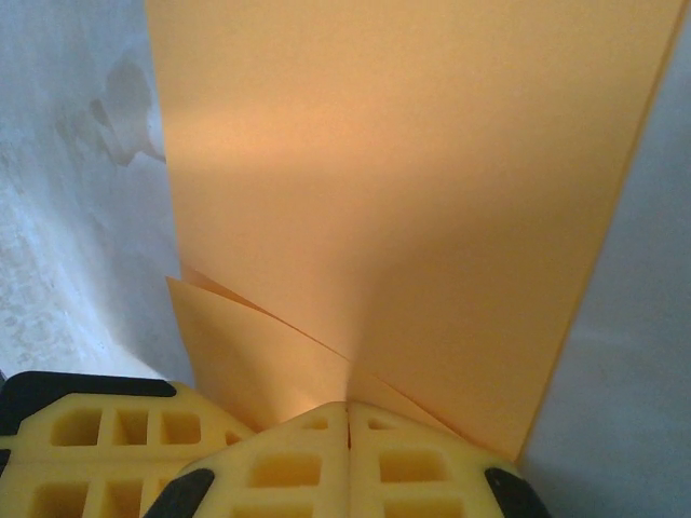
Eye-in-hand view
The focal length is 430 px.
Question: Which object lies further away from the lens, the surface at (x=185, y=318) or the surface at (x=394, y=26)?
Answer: the surface at (x=185, y=318)

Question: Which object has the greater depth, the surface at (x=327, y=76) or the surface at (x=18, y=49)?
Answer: the surface at (x=18, y=49)

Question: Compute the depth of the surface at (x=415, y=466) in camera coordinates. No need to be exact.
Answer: 7 cm

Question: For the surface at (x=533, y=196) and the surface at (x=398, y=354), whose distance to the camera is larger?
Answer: the surface at (x=398, y=354)

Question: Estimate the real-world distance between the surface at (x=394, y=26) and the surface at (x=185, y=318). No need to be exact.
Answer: 11 cm

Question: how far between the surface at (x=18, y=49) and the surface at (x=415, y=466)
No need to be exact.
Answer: 20 cm

